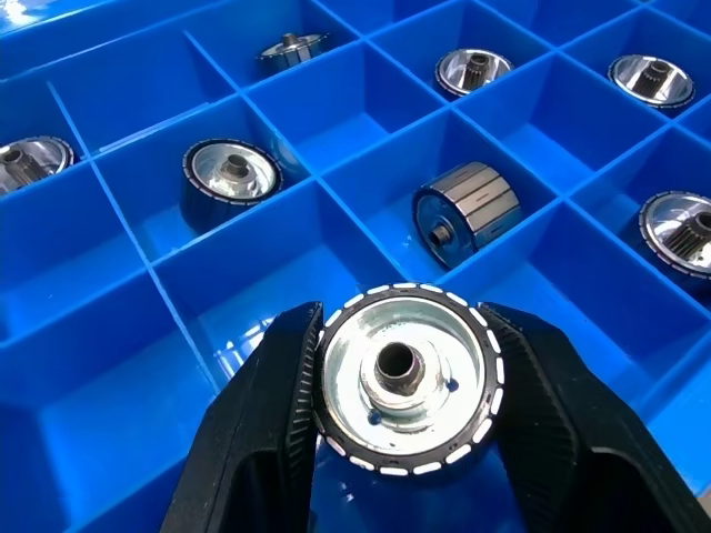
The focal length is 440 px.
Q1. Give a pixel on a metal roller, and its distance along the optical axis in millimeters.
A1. 402,374, 78 mm

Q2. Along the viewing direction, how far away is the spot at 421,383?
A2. Roughly 79 mm from the viewpoint.

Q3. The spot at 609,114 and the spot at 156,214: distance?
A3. Just about 173 mm.

